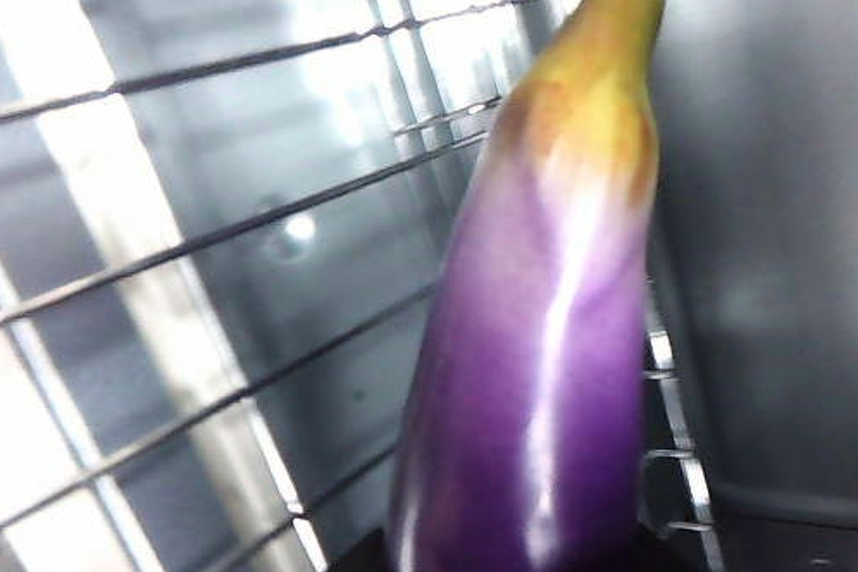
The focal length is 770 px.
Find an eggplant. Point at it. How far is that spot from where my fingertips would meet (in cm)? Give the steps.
Where the fingertips would meet: at (510, 553), depth ≈ 12.3 cm
Eggplant: at (534, 455), depth ≈ 9.1 cm
Forward = object depth − fingertip depth = 9.1 − 12.3 = -3.2 cm
Right of the fingertips ≈ 0.3 cm
Down from the fingertips ≈ -1.9 cm
Distance = √(forward² + right² + down²) = √((-3.2)² + 0.3² + (-1.9)²) = 3.7 cm
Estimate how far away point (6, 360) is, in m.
0.163
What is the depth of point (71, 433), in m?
0.173
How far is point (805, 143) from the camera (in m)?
0.223
